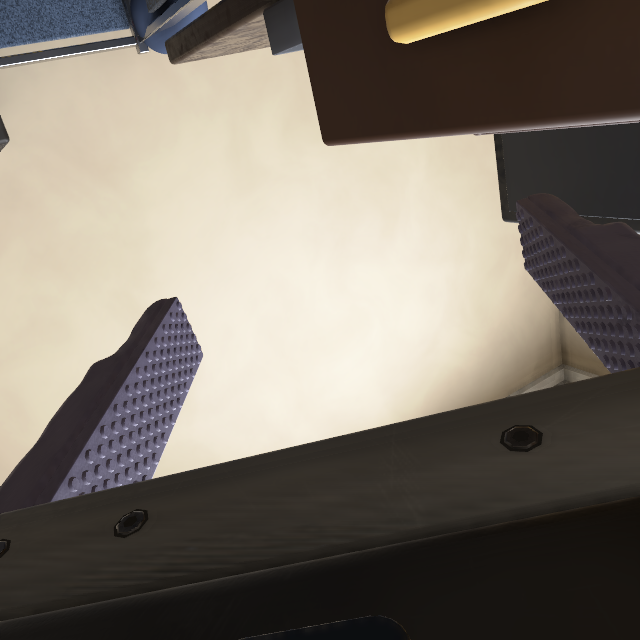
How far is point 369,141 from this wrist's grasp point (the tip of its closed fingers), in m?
0.104

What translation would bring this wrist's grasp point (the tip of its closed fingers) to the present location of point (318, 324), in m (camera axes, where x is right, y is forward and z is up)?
(-0.016, 2.235, -0.031)

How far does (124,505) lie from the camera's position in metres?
0.078

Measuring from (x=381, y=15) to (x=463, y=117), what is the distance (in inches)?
2.21

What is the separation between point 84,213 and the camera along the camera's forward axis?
1.865 meters

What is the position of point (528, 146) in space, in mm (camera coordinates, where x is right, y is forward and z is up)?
(424, 1152, 353)

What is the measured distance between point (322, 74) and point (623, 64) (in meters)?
0.152

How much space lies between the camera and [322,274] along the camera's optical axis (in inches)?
93.58

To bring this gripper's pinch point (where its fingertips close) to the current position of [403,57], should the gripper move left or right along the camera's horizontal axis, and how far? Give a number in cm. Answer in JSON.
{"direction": "right", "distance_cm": 2.3}

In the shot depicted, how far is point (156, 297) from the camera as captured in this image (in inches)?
80.48

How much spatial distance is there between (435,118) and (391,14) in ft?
0.141

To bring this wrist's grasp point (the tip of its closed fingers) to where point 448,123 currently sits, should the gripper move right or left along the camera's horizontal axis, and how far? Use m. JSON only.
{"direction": "right", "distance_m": 0.039}

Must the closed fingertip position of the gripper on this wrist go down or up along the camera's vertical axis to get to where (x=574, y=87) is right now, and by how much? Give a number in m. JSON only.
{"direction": "up", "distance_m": 0.056}

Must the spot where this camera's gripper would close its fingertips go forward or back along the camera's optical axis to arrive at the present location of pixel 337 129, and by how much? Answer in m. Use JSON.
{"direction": "forward", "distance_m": 0.092}

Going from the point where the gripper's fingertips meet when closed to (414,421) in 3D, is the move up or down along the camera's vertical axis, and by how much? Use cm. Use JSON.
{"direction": "down", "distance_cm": 2.5}

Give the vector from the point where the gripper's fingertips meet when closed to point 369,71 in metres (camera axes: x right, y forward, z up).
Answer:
(0.012, 0.056, 0.093)

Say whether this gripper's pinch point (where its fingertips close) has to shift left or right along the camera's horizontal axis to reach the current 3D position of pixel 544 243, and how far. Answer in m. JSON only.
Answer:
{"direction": "right", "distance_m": 0.050}

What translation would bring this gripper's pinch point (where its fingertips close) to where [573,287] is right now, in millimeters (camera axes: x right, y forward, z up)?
(51, -50, -4)

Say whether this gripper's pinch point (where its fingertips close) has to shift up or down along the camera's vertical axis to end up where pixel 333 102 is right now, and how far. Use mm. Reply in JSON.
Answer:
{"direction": "up", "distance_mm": 92}

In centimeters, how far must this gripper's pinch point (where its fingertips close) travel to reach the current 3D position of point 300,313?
218.0
